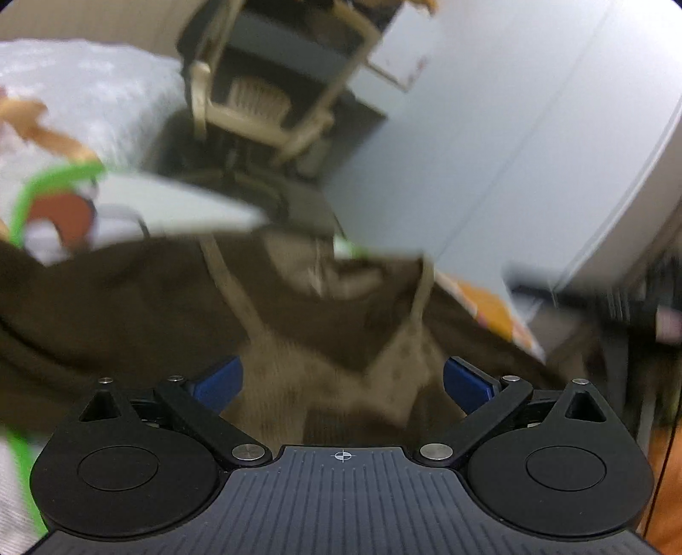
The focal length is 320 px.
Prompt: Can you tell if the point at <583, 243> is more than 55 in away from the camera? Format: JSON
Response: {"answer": false}

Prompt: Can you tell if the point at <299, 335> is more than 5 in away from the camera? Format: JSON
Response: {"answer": true}

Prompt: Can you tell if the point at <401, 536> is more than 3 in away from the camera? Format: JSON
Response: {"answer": false}

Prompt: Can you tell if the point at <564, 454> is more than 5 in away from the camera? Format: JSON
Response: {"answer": false}

